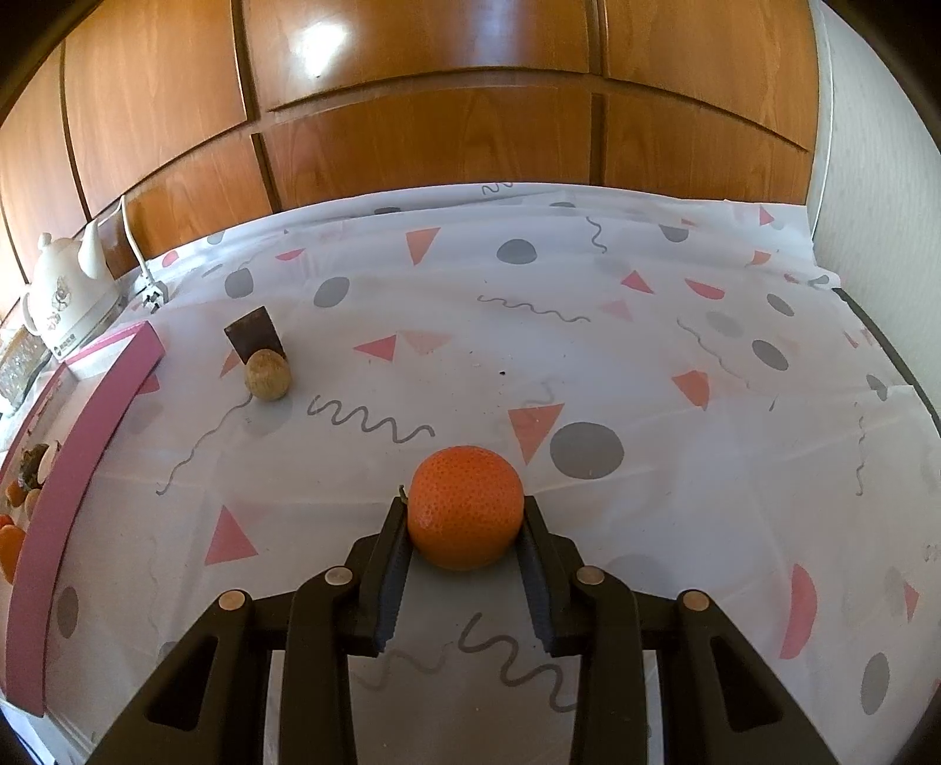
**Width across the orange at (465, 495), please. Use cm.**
3.3 cm

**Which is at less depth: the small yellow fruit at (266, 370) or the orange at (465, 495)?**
the orange

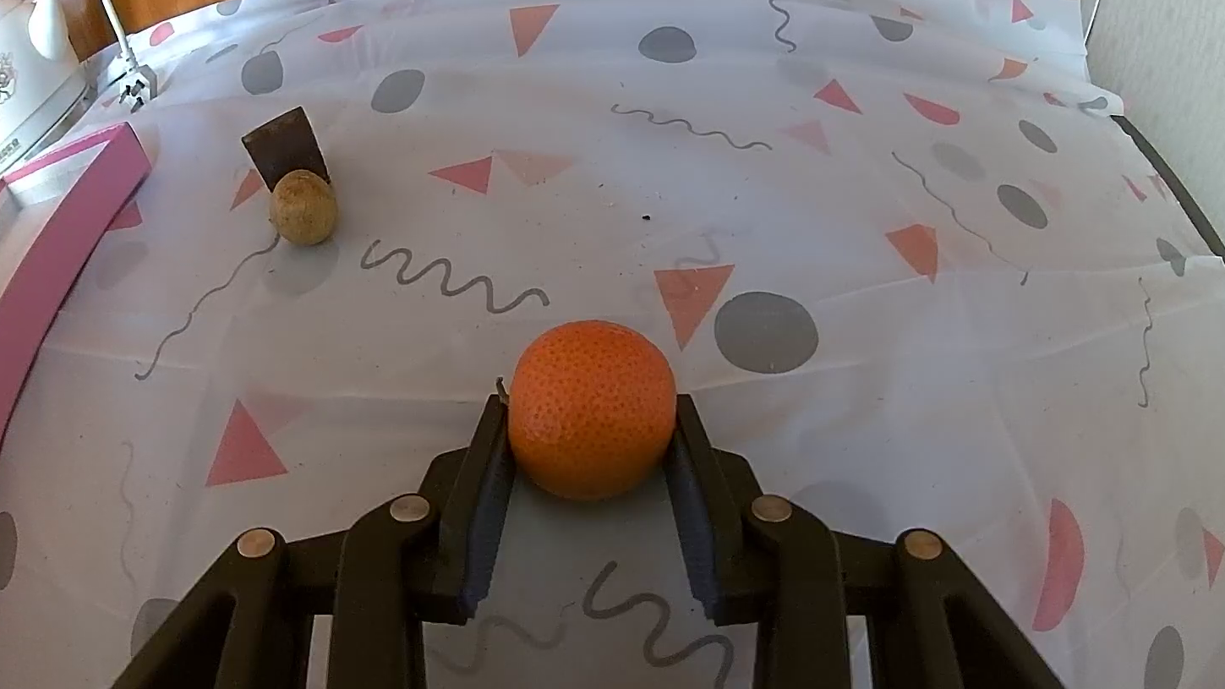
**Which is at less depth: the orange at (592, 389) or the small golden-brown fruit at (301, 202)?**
the orange

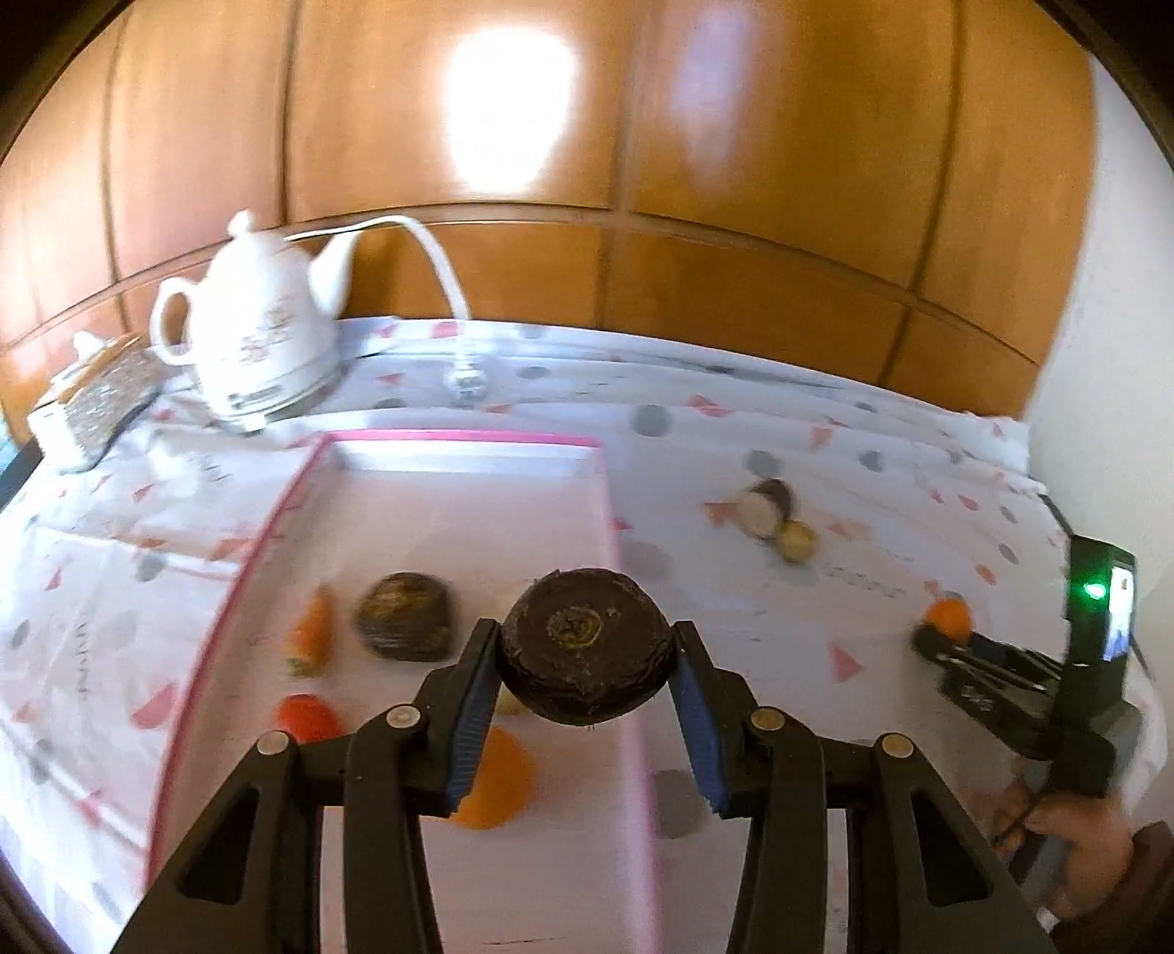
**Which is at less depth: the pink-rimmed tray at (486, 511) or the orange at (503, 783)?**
the orange

